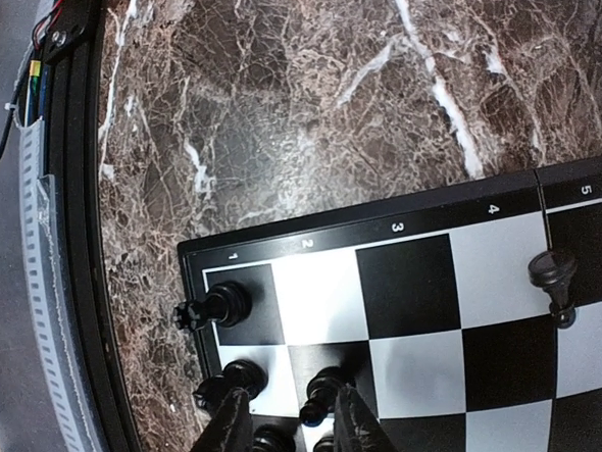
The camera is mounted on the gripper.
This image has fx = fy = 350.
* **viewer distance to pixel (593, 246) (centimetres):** 8.4
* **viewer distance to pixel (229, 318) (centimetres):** 12.7
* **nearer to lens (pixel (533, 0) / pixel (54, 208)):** pixel (533, 0)
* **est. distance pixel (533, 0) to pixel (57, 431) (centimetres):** 45.7
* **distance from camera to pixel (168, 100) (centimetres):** 16.7
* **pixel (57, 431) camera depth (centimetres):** 23.9
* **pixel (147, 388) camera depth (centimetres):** 18.2
